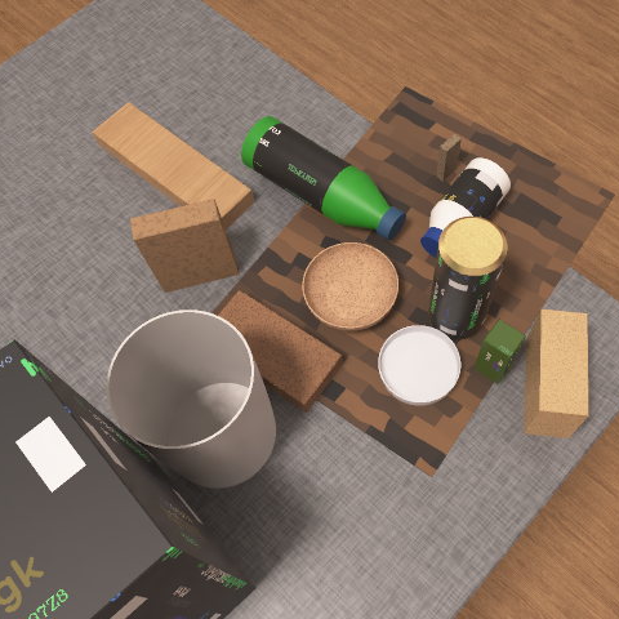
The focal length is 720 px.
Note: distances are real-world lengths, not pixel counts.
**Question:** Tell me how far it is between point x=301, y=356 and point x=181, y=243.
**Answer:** 5.6 inches.

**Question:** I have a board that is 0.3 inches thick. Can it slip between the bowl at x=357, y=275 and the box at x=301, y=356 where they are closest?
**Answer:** Yes.

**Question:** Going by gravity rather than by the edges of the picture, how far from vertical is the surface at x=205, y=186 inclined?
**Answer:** 90°.

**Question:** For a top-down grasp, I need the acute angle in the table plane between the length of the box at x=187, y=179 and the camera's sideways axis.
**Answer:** 41°.

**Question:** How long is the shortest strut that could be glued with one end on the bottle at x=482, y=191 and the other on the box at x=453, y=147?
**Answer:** 0.6 inches.

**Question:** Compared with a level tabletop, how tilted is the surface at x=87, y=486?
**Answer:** 0°.

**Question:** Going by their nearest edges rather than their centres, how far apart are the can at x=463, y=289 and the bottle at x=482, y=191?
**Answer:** 1.0 inches.

